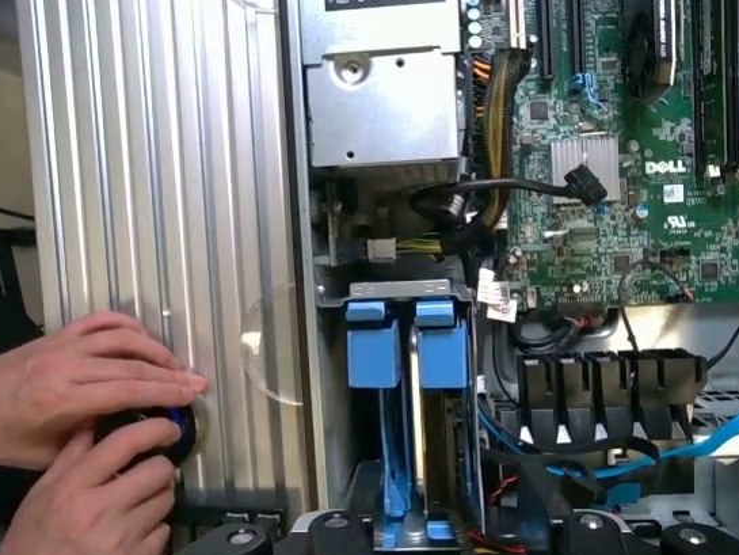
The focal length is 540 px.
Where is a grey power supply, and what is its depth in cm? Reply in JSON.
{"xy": [370, 80], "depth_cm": 22.4}
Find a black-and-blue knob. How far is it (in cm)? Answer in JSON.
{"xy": [185, 441], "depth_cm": 39.0}
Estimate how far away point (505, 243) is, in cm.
31.9
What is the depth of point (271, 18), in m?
0.40
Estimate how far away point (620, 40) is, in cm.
35.7
